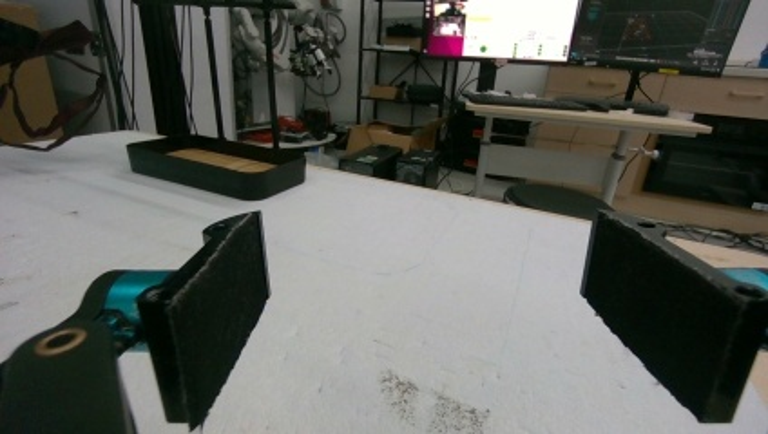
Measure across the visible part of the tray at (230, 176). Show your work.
Real size: about 20.3 cm
Opposite edges: (128, 152), (303, 180)
Size in pixels = sqrt((303 - 128)^2 + (180 - 152)^2) = 177 px
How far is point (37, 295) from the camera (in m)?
0.232
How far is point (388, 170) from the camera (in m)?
1.818
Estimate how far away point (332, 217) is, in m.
0.368
